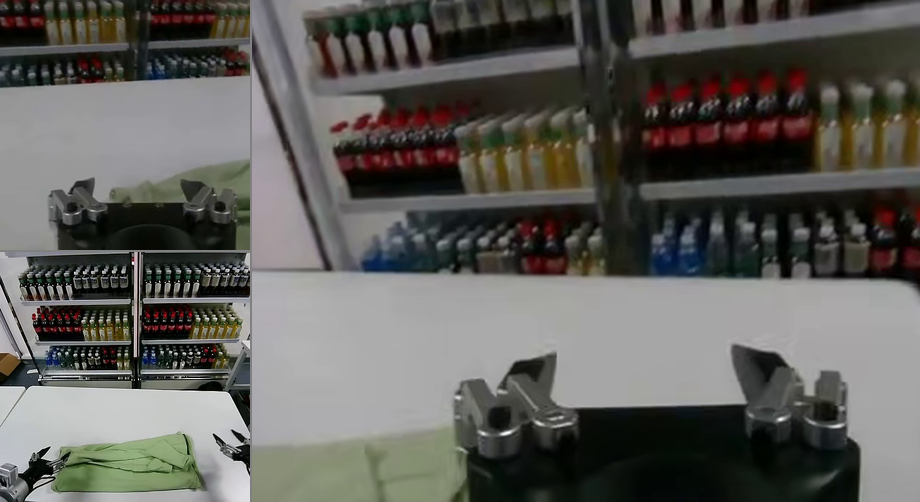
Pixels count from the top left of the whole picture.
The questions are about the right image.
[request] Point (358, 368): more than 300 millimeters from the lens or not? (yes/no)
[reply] yes
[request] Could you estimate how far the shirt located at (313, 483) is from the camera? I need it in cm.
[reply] 37.8
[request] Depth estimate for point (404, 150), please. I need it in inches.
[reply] 59.8
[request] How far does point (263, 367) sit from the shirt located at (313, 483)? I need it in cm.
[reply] 23.1
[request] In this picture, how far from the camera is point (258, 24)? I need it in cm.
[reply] 218.9
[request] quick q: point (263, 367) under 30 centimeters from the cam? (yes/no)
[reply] no
